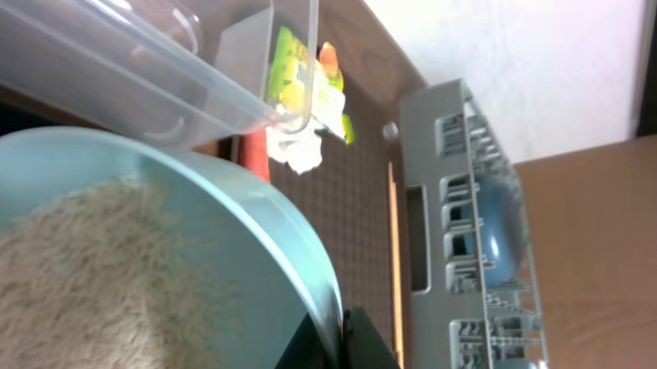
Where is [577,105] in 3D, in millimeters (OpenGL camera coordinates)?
(562, 179, -830)

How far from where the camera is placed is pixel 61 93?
0.183 m

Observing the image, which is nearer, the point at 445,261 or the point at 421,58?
the point at 445,261

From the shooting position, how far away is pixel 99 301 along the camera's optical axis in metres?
0.139

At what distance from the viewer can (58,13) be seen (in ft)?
0.430

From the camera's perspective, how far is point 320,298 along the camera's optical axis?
3.32 inches

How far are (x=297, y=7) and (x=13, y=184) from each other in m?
0.183

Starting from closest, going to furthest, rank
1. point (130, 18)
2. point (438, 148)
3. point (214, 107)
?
1. point (130, 18)
2. point (214, 107)
3. point (438, 148)

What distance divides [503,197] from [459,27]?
291mm

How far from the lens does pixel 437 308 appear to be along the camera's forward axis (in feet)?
1.511

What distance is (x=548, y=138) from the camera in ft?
3.199

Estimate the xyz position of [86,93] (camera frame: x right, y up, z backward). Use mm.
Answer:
(-116, 44, -182)

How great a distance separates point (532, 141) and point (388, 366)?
1.089m

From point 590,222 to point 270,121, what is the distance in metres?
1.076

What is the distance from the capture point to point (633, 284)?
0.885 m

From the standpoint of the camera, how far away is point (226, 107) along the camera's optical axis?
178 mm

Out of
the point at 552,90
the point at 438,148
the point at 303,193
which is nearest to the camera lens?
the point at 303,193

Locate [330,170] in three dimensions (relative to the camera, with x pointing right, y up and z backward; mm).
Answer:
(3, 14, -393)

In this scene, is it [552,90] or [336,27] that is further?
[552,90]

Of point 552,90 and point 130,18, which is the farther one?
point 552,90

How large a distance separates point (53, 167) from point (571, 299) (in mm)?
1147

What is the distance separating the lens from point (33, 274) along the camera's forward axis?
13.1 cm

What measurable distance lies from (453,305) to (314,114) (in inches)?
11.63
